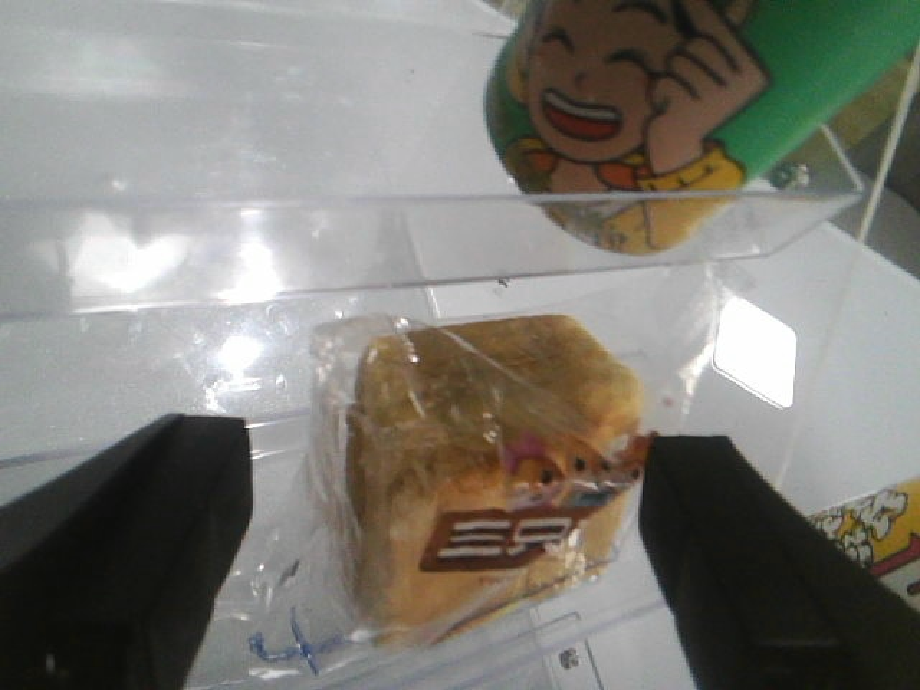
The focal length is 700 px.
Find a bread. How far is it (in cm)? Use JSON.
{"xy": [486, 424], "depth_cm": 14.4}
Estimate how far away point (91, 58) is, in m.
0.367
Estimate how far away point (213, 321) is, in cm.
32.7
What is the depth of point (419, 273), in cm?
14.8
